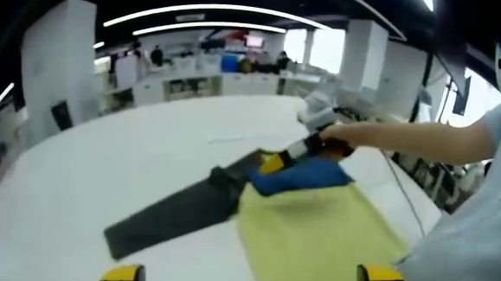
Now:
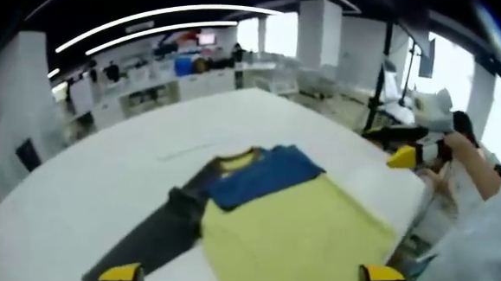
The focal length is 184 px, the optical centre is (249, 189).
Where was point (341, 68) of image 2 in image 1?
[380, 92]
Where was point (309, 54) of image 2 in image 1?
[352, 73]
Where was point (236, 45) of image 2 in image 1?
[282, 53]
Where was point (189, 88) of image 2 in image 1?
[233, 86]
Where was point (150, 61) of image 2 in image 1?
[197, 53]
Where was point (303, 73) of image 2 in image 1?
[343, 91]
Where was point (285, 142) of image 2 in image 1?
hidden
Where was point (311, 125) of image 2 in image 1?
hidden
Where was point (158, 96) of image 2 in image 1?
[199, 88]
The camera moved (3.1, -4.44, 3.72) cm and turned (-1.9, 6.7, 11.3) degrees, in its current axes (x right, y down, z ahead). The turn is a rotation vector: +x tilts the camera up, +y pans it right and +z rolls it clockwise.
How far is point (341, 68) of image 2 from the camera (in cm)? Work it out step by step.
Same point in image 1: (380, 92)
Lens distortion: too large to triangulate
Depth by eye ≈ 362.3 cm
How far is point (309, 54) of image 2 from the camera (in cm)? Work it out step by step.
Same point in image 1: (352, 73)
Lens distortion: too large to triangulate
Depth by eye ≈ 320.3 cm
